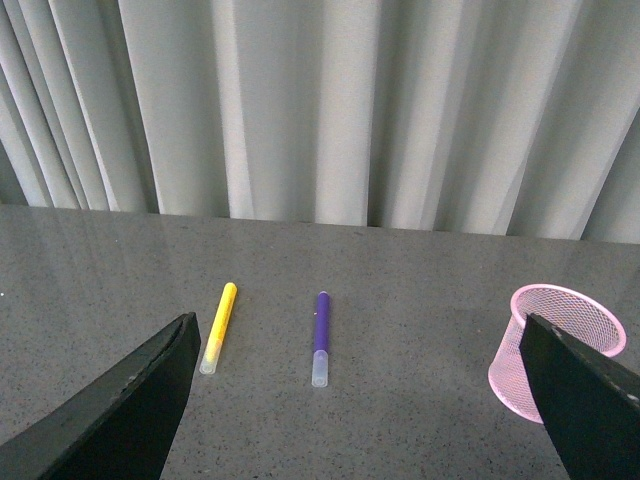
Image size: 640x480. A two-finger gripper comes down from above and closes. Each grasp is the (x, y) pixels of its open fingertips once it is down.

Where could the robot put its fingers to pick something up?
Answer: [[207, 321], [238, 323]]

